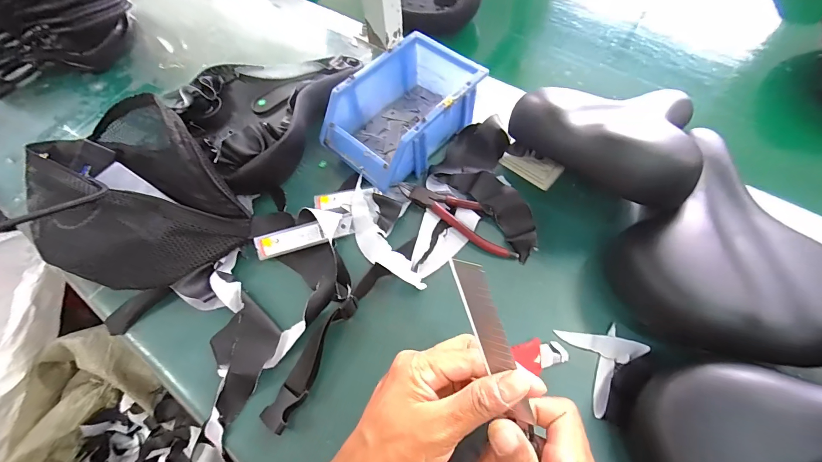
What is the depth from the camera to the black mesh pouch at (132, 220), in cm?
38.1
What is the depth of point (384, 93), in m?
0.391
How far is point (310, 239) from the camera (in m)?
0.377
